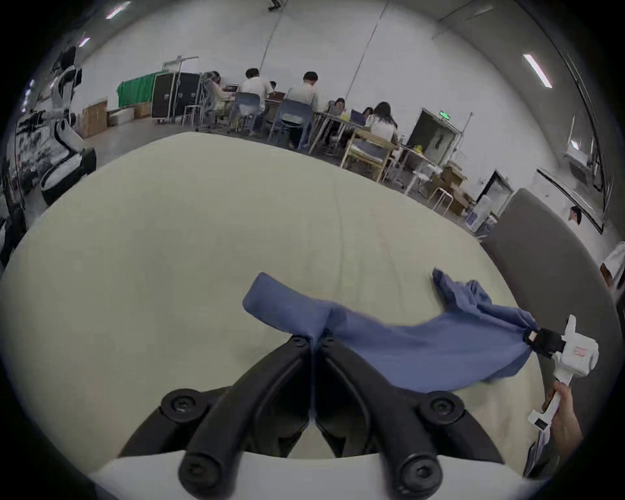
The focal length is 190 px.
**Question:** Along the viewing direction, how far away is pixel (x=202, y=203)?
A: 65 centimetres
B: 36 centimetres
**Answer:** B: 36 centimetres

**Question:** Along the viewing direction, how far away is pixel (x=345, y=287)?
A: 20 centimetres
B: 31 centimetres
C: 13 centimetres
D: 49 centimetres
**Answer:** B: 31 centimetres

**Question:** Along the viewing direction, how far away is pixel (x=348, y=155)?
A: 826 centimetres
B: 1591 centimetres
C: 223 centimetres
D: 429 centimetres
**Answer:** C: 223 centimetres

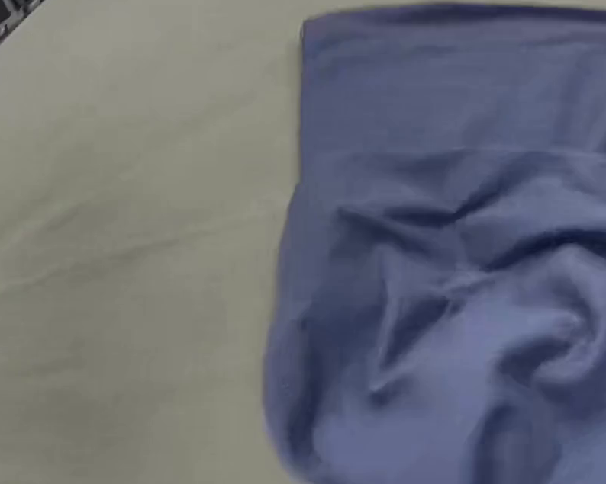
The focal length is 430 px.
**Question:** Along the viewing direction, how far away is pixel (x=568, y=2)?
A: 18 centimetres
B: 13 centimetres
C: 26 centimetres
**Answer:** C: 26 centimetres

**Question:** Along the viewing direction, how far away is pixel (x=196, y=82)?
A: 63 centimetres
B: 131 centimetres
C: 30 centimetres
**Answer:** C: 30 centimetres

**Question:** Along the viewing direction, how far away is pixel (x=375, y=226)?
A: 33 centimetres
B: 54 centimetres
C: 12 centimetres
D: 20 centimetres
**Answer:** D: 20 centimetres

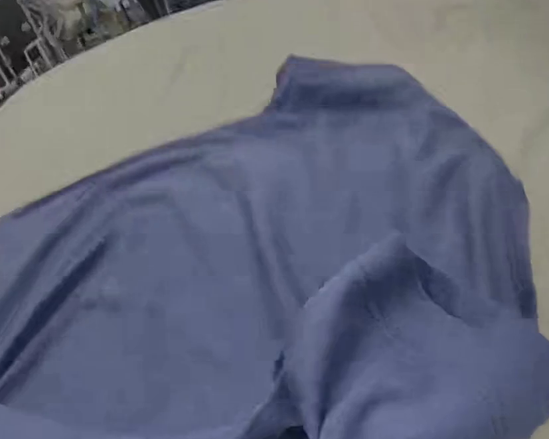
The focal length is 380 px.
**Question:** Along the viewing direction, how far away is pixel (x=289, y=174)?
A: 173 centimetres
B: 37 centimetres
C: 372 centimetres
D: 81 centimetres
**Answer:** B: 37 centimetres

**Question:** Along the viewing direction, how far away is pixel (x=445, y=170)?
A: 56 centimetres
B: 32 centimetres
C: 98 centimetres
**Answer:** B: 32 centimetres

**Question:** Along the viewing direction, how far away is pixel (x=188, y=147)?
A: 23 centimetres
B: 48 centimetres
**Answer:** B: 48 centimetres

